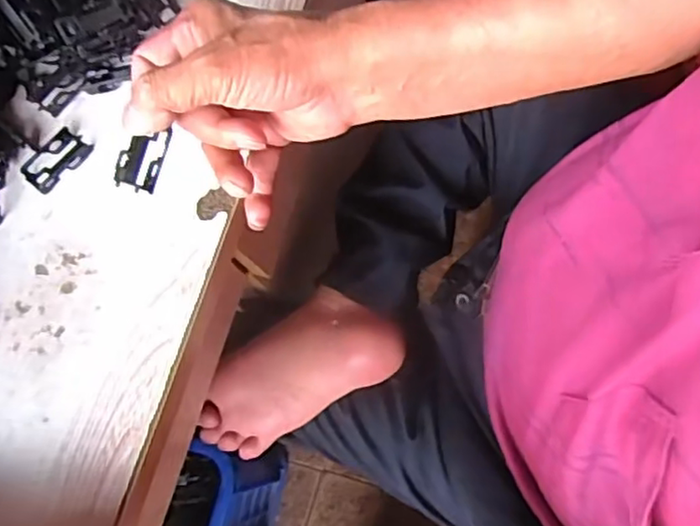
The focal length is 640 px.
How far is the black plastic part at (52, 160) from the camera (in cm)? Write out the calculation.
Opposite edges: (29, 183), (81, 136)
Actual size ~ 4.3 cm
Size in the image = sqrt((81 - 29)**2 + (183 - 136)**2) = 70 px
Distance from the camera = focal length * actual size / size in the image = 640 * 4.3 / 70 = 39.3 cm
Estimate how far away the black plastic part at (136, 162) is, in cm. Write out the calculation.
Opposite edges: (171, 127), (148, 193)
Actual size ~ 3.6 cm
Size in the image = sqrt((171 - 148)**2 + (193 - 127)**2) = 70 px
Distance from the camera = focal length * actual size / size in the image = 640 * 3.6 / 70 = 32.9 cm
